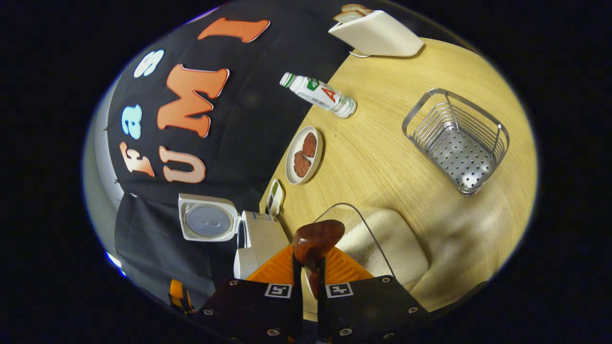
The plate located at column 292, row 167 further away than the lying-looking white bottle located at column 317, row 94? (Y/N) -> Y.
How far does the camera sit from the surface at column 253, row 111? Write numbers in words. -> Twenty-three inches.
depth from camera for the open cooker located at column 257, row 239
Write numbers in words. -> Fourteen inches.
Check if the surface at column 184, row 184 is closer to camera than the surface at column 314, row 137. (Y/N) -> N.
Between the open cooker located at column 257, row 239 and the plate located at column 292, row 167, what's the distance? Write numbers in words. -> Twelve inches.
